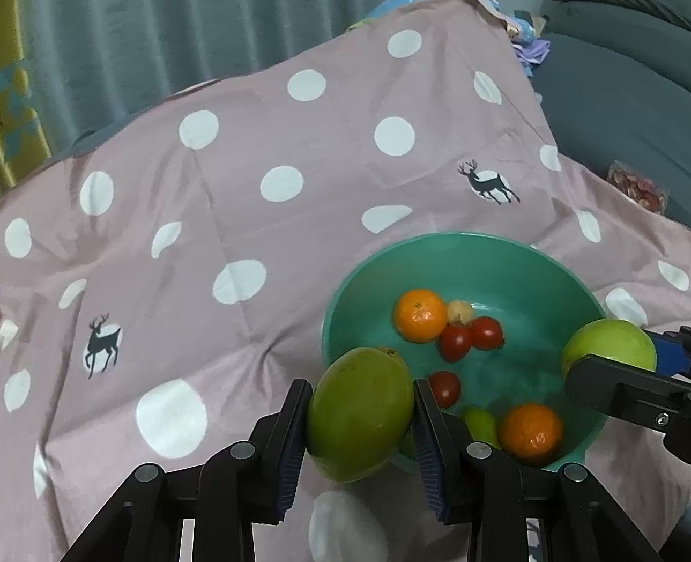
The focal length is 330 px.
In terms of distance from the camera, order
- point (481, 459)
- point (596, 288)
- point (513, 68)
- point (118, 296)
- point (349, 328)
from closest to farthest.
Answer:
point (481, 459), point (349, 328), point (596, 288), point (118, 296), point (513, 68)

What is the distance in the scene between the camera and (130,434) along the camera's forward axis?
0.221 m

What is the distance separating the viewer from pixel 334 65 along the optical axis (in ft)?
1.659

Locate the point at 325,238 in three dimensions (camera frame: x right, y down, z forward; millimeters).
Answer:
(-26, -53, 410)

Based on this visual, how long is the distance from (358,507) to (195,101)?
59.9 centimetres

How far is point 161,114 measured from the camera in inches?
17.49

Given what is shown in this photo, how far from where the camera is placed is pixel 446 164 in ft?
1.653

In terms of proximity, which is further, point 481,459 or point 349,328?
point 349,328

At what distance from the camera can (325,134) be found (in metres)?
0.512

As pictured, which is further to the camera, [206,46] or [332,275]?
[206,46]

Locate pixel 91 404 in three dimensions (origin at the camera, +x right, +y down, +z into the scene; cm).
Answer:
(-27.3, 12.4, 25.7)

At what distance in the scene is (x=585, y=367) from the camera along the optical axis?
85mm

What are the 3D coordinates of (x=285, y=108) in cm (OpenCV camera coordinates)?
(-10.5, -29.6, 50.4)

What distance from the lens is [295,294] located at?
1.136 feet

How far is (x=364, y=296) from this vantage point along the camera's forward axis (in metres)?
0.258

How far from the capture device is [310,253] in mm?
393

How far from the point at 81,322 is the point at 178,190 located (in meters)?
0.254

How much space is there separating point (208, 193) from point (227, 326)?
261mm

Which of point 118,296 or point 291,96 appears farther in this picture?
point 291,96

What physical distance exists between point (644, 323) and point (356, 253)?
365 millimetres

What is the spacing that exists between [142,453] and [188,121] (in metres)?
0.487

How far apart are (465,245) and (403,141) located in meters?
0.313

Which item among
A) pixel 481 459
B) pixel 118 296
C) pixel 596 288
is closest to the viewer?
pixel 481 459
